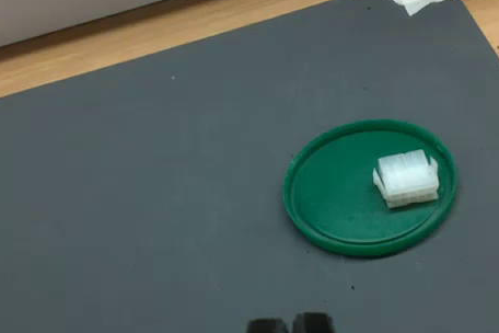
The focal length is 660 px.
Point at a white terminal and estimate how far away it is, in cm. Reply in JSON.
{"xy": [407, 179], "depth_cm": 31.7}
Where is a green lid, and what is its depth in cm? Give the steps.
Position in the image: (329, 197)
Opposite edges: (283, 188), (456, 188)
Apparent span = 456 − 283 = 173 px
True span ≈ 8.5 cm
Distance = focal length × true span / apparent span = 660 × 8.5 / 173 = 32.4 cm
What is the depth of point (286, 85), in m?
0.408
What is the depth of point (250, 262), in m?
0.327
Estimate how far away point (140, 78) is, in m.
0.455
